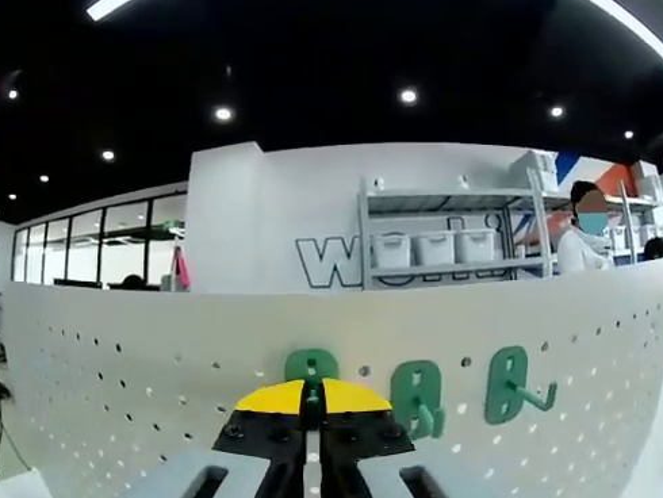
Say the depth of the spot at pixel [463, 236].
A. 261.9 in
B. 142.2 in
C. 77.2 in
C. 77.2 in
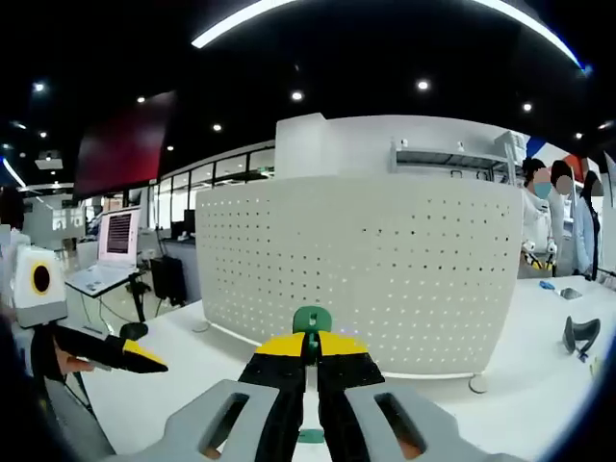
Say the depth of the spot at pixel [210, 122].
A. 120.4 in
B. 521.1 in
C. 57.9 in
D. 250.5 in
A. 120.4 in
